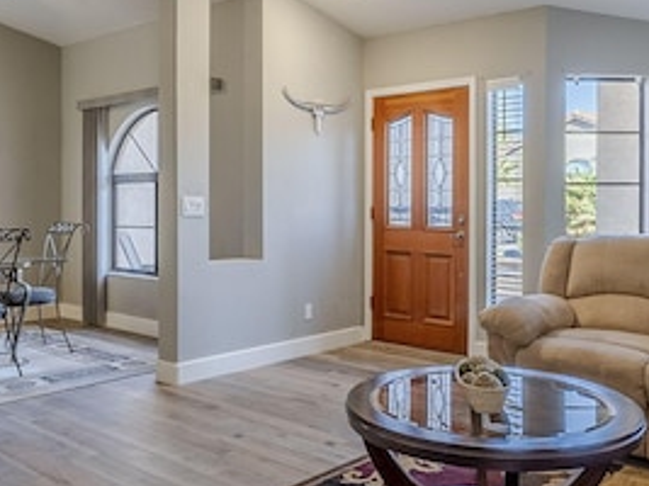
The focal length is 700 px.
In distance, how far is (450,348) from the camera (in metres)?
5.28

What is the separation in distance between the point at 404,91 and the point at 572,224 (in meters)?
1.66

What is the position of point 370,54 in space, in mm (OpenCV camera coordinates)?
(387, -1559, 5659)

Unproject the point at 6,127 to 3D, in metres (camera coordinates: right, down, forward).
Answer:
(-3.02, -1.11, 6.71)

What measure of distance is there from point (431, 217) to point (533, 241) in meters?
0.88

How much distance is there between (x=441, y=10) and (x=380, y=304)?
2353 mm

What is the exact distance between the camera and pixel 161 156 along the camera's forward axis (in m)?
4.50

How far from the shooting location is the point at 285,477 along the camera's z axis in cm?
297

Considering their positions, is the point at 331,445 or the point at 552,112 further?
the point at 552,112

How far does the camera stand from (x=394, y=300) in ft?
18.5

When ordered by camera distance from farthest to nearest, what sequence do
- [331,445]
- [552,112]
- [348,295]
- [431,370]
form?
[348,295], [552,112], [331,445], [431,370]

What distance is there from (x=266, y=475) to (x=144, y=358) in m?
2.51

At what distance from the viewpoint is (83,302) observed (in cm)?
680

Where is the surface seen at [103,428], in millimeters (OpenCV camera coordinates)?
(-1117, 936, 3628)

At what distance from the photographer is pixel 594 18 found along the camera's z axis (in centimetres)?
483

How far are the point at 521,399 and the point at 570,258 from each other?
5.57 feet

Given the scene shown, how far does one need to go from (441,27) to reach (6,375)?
155 inches

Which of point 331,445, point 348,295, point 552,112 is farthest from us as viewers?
point 348,295

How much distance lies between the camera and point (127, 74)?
6.31 metres

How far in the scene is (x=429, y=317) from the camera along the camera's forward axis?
17.8ft

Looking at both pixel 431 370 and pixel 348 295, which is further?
pixel 348 295

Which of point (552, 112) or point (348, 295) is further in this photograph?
point (348, 295)

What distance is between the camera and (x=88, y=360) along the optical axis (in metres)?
5.17
